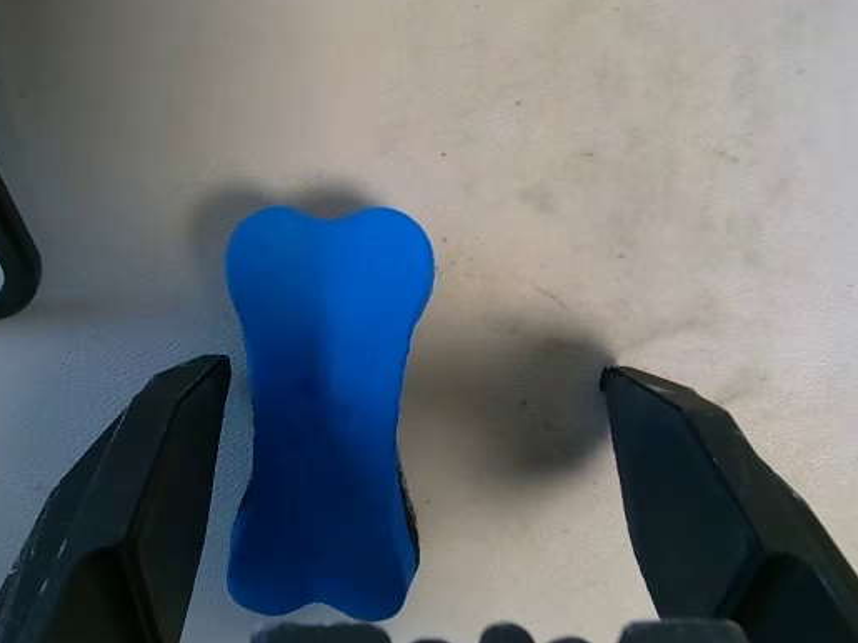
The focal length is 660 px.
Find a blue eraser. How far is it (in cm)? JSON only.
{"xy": [327, 423], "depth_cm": 11.2}
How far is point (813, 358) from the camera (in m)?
0.13
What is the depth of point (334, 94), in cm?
12.3
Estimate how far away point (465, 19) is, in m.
0.12
